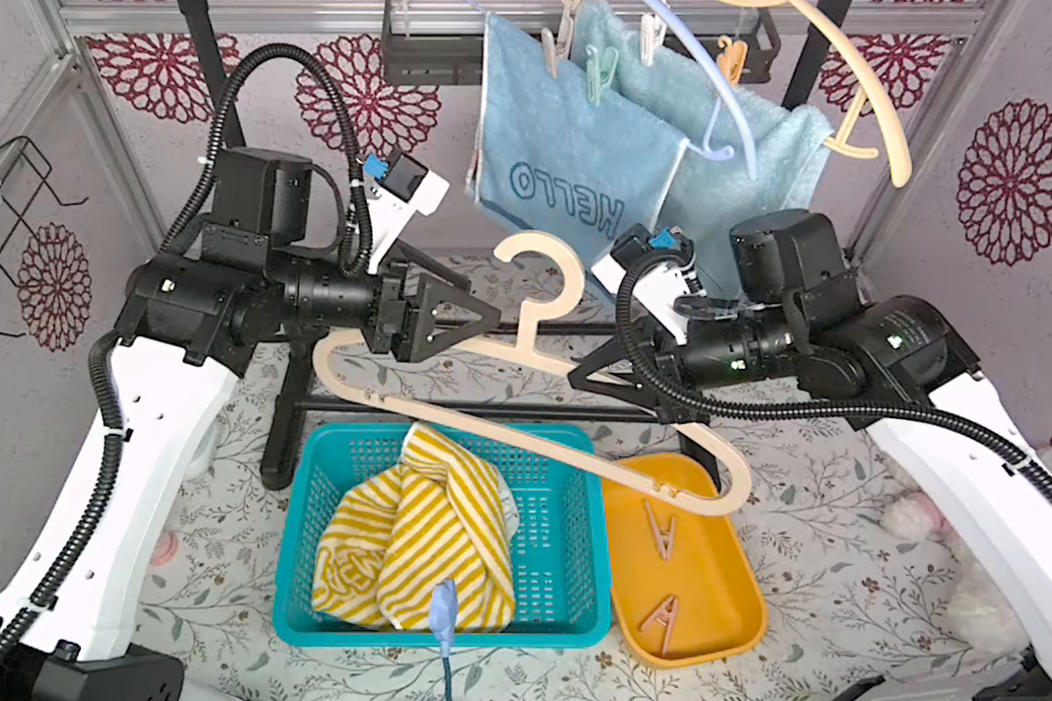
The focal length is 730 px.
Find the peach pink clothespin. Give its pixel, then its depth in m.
(664, 540), 0.903 m
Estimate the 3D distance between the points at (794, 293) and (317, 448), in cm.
59.5
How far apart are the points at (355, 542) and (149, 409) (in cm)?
48.9
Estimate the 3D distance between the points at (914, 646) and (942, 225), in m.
0.596
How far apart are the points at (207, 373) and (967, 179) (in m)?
1.051
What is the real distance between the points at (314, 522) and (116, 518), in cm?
46.1
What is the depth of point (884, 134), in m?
0.574
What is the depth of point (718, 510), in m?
0.634
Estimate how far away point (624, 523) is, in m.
0.936
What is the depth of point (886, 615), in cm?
86.2
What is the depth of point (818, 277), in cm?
50.1
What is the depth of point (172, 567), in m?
0.905
